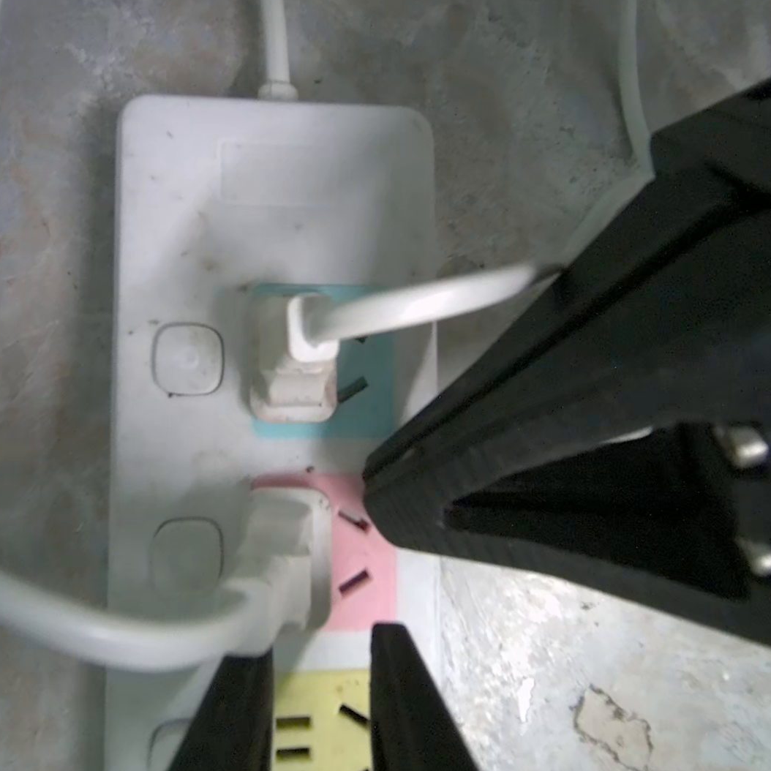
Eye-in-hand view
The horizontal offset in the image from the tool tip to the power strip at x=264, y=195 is 0.015 metres to the left.
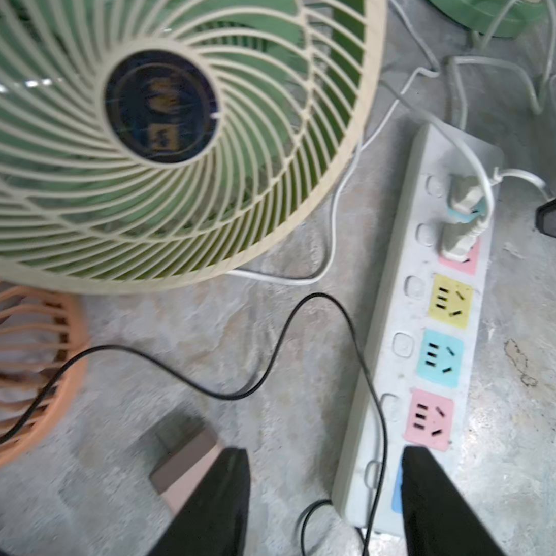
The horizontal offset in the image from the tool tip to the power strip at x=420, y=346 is 0.069 metres to the right.
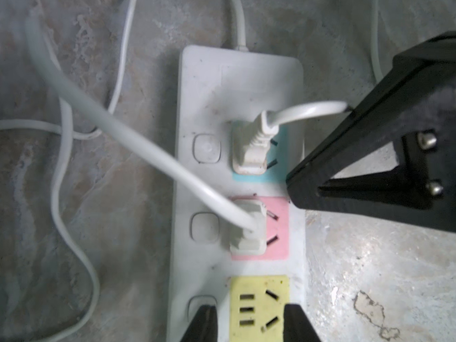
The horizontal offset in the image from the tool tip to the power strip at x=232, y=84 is 0.011 metres to the left.
